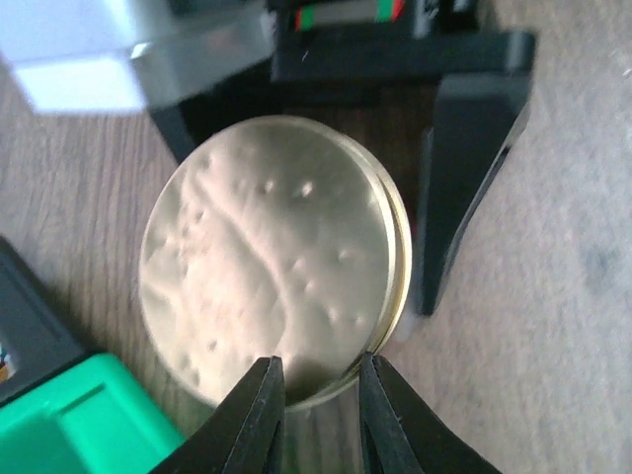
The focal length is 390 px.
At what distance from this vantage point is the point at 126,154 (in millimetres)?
235

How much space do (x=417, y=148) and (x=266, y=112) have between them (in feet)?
0.212

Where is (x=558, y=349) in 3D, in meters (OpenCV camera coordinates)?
(0.081, 0.037, 0.130)

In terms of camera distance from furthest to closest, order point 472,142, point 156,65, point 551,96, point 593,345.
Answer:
point 551,96 > point 593,345 > point 472,142 > point 156,65

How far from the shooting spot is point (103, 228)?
230mm

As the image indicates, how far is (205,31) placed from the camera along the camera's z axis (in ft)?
0.220

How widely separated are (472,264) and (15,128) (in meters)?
0.335

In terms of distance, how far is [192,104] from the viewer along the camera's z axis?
0.132 meters

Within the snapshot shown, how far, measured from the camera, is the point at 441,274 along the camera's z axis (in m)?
0.120

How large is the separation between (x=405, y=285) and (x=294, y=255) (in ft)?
0.099

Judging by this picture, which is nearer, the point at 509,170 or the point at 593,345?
the point at 593,345

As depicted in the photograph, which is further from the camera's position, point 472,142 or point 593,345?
point 593,345

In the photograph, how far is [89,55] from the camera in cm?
6.4

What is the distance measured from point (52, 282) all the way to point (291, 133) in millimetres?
210

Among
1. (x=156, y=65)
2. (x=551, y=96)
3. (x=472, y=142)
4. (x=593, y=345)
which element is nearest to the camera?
(x=156, y=65)

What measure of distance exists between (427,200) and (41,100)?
0.304ft

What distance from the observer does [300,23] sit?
108 mm

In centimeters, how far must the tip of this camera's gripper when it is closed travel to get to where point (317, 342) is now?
1.0

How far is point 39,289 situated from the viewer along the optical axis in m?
0.193

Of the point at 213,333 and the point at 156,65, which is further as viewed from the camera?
the point at 213,333

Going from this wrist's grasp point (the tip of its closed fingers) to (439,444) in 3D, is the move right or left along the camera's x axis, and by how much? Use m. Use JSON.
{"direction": "right", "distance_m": 0.017}

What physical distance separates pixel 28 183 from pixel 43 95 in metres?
0.246

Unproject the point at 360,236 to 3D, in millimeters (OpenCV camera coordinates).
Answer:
(10, -1, 97)

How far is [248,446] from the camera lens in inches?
2.39

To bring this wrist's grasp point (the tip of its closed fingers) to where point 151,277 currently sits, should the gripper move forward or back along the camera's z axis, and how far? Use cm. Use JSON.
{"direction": "forward", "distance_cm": 2.6}

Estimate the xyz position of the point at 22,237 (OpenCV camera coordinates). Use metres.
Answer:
(-0.201, -0.002, 0.259)

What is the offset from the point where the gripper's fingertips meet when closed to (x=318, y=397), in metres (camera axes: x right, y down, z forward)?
(-0.001, 0.005, 0.002)
